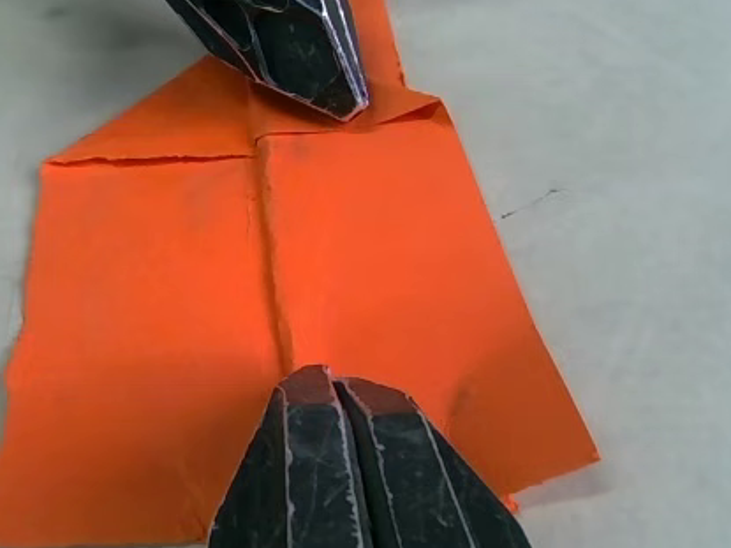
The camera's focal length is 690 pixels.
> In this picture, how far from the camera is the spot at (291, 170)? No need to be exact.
Roughly 0.13 metres from the viewpoint.
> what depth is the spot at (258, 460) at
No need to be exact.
Roughly 0.07 metres from the viewpoint.
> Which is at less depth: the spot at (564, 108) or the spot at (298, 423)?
Going with the spot at (298, 423).
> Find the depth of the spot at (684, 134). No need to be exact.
Its depth is about 0.15 metres.
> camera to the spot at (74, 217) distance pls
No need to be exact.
0.13 metres or so.
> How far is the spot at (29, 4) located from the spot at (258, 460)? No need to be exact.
About 0.15 metres, straight-line.
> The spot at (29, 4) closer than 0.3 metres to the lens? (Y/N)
Y.
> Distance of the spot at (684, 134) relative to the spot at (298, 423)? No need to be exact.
It's about 0.11 metres.
